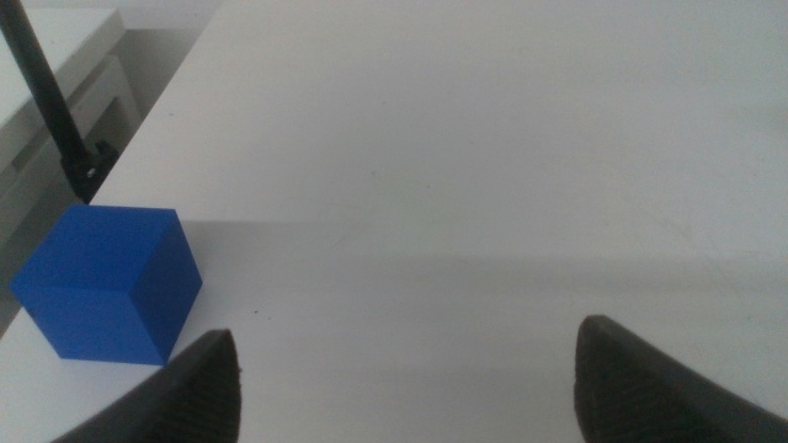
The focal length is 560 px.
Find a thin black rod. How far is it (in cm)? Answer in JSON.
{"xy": [69, 134], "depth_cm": 41.6}
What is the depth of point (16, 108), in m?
0.381
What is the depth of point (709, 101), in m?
0.399
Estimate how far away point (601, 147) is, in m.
0.357
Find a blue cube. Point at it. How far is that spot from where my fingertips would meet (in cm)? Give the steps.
Where the fingertips would meet: pixel (417, 358), depth ~ 11.9 cm
Blue cube: pixel (107, 282), depth ~ 21.2 cm
Forward = object depth - fingertip depth = 21.2 - 11.9 = 9.3 cm
Right of the fingertips ~ -11.5 cm
Down from the fingertips ~ -0.7 cm
Total distance = sqrt(forward**2 + right**2 + down**2) = sqrt(9.3**2 + (-11.5)**2 + (-0.7)**2) = 14.8 cm
